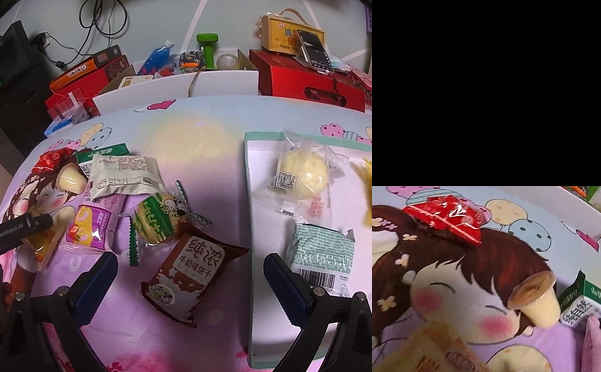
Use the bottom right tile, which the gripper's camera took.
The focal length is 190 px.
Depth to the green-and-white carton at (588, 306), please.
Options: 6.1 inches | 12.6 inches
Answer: 6.1 inches
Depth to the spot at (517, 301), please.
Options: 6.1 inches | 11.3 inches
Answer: 6.1 inches
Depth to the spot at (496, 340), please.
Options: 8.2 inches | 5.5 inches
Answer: 5.5 inches
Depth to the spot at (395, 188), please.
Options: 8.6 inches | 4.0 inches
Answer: 8.6 inches
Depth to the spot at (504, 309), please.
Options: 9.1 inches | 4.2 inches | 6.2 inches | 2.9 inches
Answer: 6.2 inches
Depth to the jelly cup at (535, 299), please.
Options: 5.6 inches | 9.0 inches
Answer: 5.6 inches
